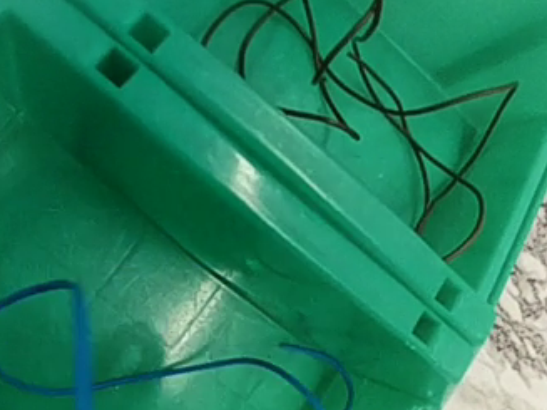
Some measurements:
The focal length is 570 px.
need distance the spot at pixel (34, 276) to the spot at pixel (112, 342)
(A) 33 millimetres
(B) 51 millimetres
A

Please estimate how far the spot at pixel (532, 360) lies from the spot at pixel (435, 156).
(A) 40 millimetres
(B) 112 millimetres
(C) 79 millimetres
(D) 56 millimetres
B

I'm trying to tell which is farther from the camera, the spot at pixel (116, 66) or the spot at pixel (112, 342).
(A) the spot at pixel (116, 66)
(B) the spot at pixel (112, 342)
B

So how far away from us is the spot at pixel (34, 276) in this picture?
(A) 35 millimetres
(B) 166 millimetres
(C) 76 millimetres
B

